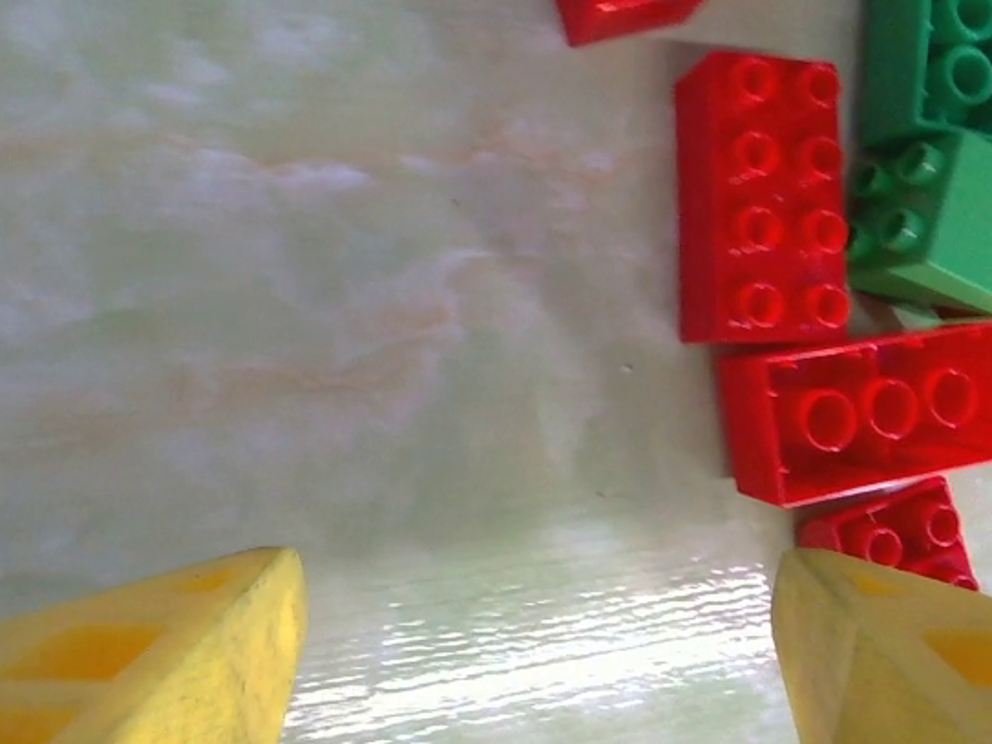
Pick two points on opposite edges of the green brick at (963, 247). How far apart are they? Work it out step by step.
Physical span ≈ 3.6 cm
Edges: (950, 305), (988, 143)
Span in pixels = √((988 - 950)² + (305 - 143)²) = 166 px
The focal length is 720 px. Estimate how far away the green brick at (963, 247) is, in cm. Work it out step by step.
Depth = focal length · physical span / span in pixels = 720 · 3.6 / 166 = 15.6 cm
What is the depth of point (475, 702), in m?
0.154
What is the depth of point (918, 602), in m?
0.074
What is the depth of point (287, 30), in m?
0.154
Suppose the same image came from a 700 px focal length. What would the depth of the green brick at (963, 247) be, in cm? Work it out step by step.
Depth = focal length · physical span / span in pixels = 700 · 3.6 / 166 = 15.2 cm
